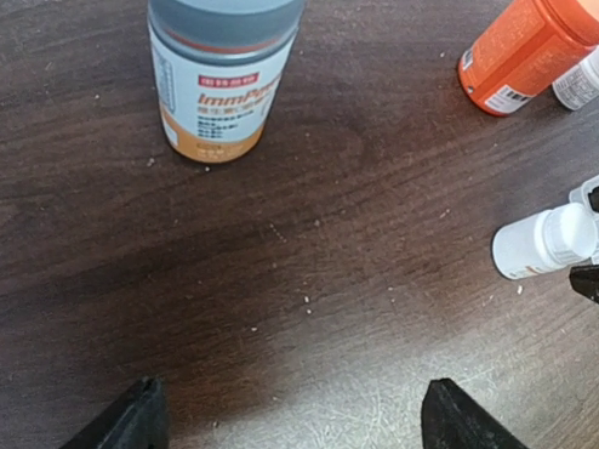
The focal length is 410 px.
You're trying to reach the orange bottle seen at (565, 15). Move left or right? Reply in plain English.
The side of the gripper that the orange bottle seen at (565, 15) is on is the right.
Please say if the small white bottle seen at (554, 239) is on the left or right of the tool. Reply in plain English.
Aligning the TCP with the small white bottle seen at (554, 239) requires a shift to the right.
Please report the up or down distance, in the wrist camera image, between the gripper's pointing line and the orange bottle seen at (565, 15). Reply in plain English.
In the wrist camera image, the vertical offset of the orange bottle seen at (565, 15) from the gripper's pointing line is 4.0 inches up.
Along the gripper's axis, how far is the small white bottle seen at (554, 239) ahead of the jaws? Reply in plain English.
Moving straight along its axis, the tool tip reaches the level of the small white bottle seen at (554, 239) after 3.4 inches.
Question for the scene: gripper goes 2.7 inches ahead in its facing direction — is the orange bottle seen at (565, 15) still beyond it? Write 1 for yes and 0 for no.
1
